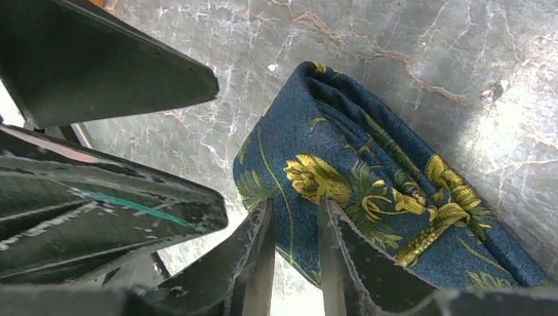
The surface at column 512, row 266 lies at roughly 140 mm from the camera.
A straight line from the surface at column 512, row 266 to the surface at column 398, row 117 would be 66 mm long.
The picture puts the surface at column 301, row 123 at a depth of 147 mm.
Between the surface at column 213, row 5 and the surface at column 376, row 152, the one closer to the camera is the surface at column 376, row 152.
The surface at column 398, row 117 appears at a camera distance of 170 mm.
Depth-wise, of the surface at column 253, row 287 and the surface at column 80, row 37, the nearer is the surface at column 253, row 287.
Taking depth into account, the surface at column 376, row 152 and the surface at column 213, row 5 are 147 mm apart.
